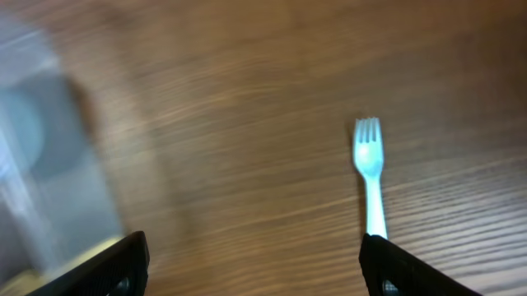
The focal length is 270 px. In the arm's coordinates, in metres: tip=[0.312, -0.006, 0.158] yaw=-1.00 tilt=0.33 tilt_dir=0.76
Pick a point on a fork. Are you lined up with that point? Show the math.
Fork: pixel (368, 155)
Going straight down, the gripper lands at: (273, 165)
Error right in the picture ≈ 0.089 m
Error up in the picture ≈ 0.012 m
Picture right, in the arm's axes = (cos(yaw), sin(yaw)) = (cos(-1.00), sin(-1.00)) = (0.540, -0.841)
Picture up, in the arm's axes = (-sin(yaw), cos(yaw)) = (0.841, 0.540)
Move = error right × picture right + error up × picture up = 0.089 × (0.540, -0.841) + 0.012 × (0.841, 0.540) = (0.058, -0.068) m
New position = tip + move = (0.312, -0.006) + (0.058, -0.068) = (0.370, -0.074) m
Distance to move = √(0.058² + (-0.068)²) = 0.089 m
Lined up (within 0.02 m)? 0.089 ≥ 0.02, so no
